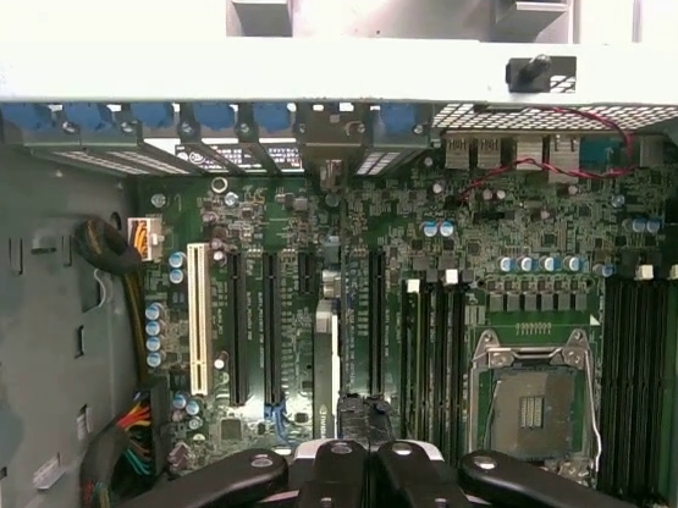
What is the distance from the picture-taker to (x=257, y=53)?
12.7 centimetres

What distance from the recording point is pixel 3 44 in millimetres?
124

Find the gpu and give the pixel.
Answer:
[325,368]

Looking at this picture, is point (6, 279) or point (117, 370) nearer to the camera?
point (6, 279)

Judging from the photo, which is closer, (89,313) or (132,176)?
(89,313)

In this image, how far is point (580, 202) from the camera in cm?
28.6

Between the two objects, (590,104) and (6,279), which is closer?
(590,104)

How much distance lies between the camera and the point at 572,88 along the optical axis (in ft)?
0.435

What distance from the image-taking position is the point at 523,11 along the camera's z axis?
10.15 inches

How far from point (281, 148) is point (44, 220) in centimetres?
10.2

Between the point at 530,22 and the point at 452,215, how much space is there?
11.6 centimetres

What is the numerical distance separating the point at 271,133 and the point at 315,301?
0.133 m

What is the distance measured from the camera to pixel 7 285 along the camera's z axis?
17.2 centimetres

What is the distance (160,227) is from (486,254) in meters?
0.191

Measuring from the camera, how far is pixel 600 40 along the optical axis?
0.991ft

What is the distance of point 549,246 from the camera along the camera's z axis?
0.939 ft

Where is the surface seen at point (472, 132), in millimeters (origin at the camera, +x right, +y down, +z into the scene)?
(69, -63, 249)

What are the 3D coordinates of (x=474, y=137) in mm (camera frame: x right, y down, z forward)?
(73, -63, 259)
